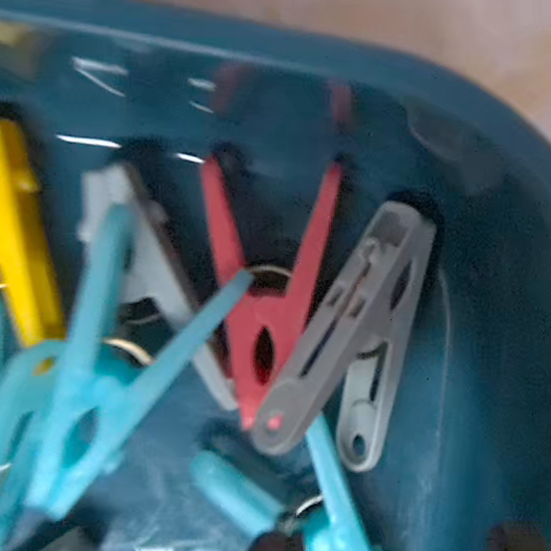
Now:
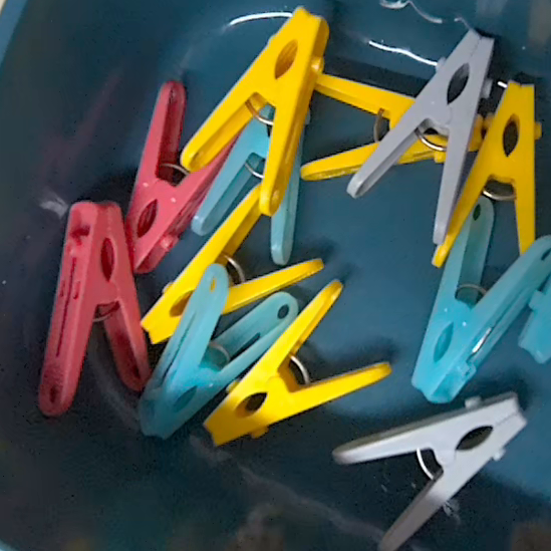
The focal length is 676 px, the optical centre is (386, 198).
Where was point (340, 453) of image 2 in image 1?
out of view
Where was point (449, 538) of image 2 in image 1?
out of view
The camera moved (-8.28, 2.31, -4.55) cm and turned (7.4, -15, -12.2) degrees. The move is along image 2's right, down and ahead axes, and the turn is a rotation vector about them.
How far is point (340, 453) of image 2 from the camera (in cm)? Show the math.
Match in image 1: out of view, so can't triangulate
Depth by eye ≈ 20.0 cm
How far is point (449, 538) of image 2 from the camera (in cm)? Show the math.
Match in image 1: out of view, so can't triangulate
Depth by eye ≈ 20.1 cm
